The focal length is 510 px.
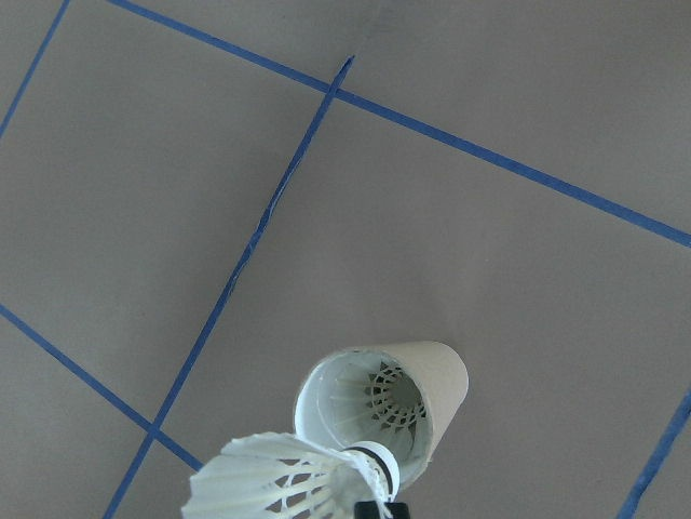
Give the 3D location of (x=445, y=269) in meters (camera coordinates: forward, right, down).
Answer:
(0.455, 0.090, 0.000)

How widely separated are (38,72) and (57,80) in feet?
0.119

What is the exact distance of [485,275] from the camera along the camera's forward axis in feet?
1.457

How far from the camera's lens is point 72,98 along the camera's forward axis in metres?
0.615

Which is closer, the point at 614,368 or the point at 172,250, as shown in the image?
the point at 614,368

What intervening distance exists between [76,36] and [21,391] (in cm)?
43.2

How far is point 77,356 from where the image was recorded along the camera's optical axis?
565 mm

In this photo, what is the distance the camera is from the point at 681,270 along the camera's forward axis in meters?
0.399

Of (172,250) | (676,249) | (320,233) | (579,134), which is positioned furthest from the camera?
(172,250)

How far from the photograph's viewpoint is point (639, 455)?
39.3 cm

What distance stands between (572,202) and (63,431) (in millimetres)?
569

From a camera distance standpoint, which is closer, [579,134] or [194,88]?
[579,134]

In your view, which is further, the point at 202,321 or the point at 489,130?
the point at 202,321

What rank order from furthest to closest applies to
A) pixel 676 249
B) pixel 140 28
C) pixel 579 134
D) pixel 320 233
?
pixel 140 28 > pixel 320 233 > pixel 579 134 > pixel 676 249

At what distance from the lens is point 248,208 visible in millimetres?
522

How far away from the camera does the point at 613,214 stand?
420 millimetres

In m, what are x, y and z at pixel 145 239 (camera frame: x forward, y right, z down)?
(0.556, -0.218, -0.033)

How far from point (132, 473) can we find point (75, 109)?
425mm

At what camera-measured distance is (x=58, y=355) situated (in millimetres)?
573

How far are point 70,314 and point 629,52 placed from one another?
61.8 cm

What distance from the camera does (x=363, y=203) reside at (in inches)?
19.15

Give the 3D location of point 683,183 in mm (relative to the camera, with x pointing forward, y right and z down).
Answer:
(407, 272, -69)

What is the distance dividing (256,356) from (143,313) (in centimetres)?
14.3
